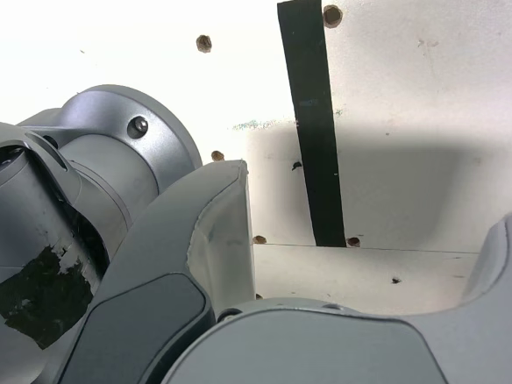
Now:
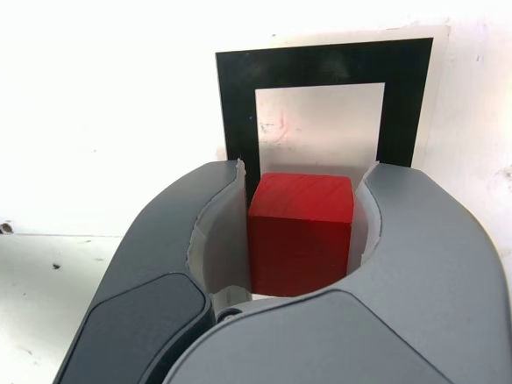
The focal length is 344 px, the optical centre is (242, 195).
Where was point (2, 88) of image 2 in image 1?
[441, 94]
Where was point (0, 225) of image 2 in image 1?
[347, 239]
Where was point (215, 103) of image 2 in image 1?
out of view
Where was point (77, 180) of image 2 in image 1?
[486, 194]
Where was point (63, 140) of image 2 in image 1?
[495, 151]
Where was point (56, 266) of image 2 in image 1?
[395, 281]
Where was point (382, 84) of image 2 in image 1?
out of view
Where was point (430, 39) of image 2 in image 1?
out of view
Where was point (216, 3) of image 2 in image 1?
out of view
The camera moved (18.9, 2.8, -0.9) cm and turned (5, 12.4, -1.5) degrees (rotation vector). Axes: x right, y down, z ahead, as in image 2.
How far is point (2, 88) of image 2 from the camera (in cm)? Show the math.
Same point in image 1: (441, 94)
Lens distortion: small
Without the rotation = (441, 94) rotated by (-5, -12.4, 1.5) degrees = (351, 137)
Disparity in x = 351 − 2 = 349 px
Pixels from centre = 351 − 242 = 109 px
Depth = (focal length × move right − pixels from centre × move ahead) / disparity = (344 × 18.9 − 109 × (-0.9)) / 349 = (6501.6 − (-98.1)) / 349 = 6599.7 / 349 = 18.9 cm
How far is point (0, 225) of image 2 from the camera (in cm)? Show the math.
Same point in image 1: (347, 239)
Lens distortion: small
Without the rotation = (347, 239) rotated by (-5, -12.4, 1.5) degrees = (269, 269)
Disparity in x = 269 − 0 = 269 px
Pixels from centre = 269 − 242 = 27 px
Depth = (focal length × move right − pixels from centre × move ahead) / disparity = (344 × 18.9 − 27 × (-0.9)) / 269 = (6501.6 − (-24.3)) / 269 = 6525.9 / 269 = 24.3 cm
